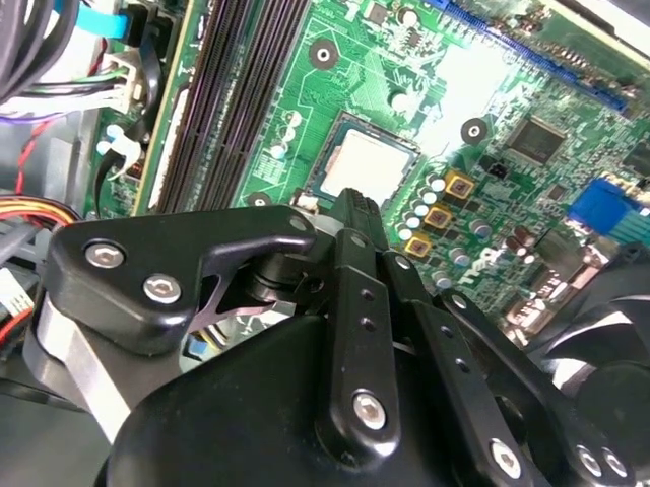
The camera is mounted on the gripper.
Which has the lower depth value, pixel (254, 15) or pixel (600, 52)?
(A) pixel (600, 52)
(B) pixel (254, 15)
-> (A) pixel (600, 52)
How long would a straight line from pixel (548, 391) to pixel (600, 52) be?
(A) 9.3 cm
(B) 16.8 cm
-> (A) 9.3 cm
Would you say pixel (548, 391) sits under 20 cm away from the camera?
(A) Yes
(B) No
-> (A) Yes
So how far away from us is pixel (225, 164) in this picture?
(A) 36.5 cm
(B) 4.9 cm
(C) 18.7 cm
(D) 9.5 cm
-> (C) 18.7 cm
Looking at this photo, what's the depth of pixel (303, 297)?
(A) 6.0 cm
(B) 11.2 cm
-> (B) 11.2 cm
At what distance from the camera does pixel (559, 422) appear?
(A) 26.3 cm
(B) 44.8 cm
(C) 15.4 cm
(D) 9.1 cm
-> (D) 9.1 cm
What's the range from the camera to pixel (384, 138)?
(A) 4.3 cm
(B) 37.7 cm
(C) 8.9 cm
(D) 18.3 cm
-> (D) 18.3 cm
